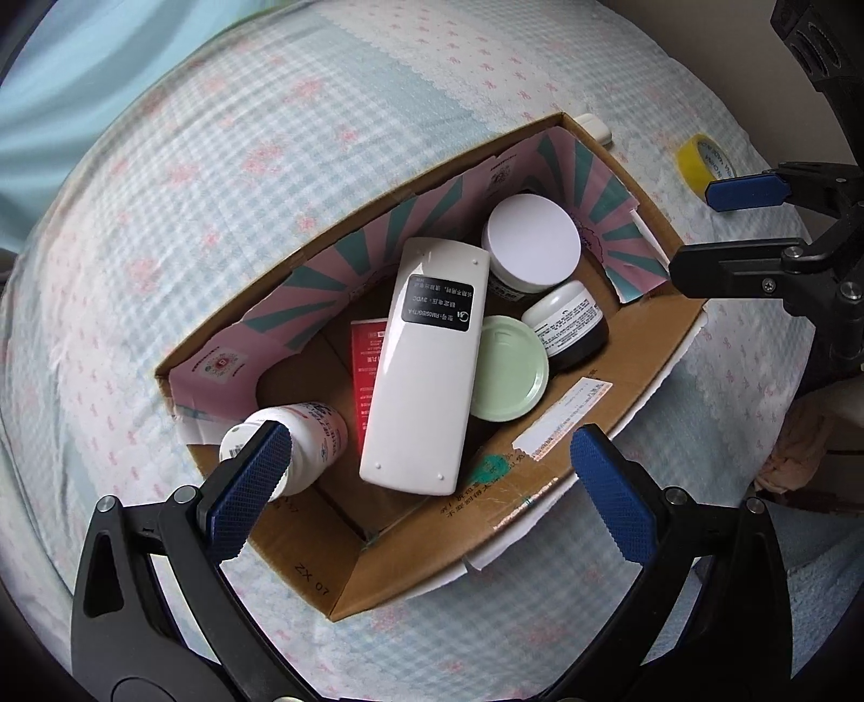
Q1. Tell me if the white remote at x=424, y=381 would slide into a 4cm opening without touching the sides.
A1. No.

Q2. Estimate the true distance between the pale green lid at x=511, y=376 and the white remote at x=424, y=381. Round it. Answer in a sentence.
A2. A straight line from the pale green lid at x=511, y=376 to the white remote at x=424, y=381 would be 6cm long.

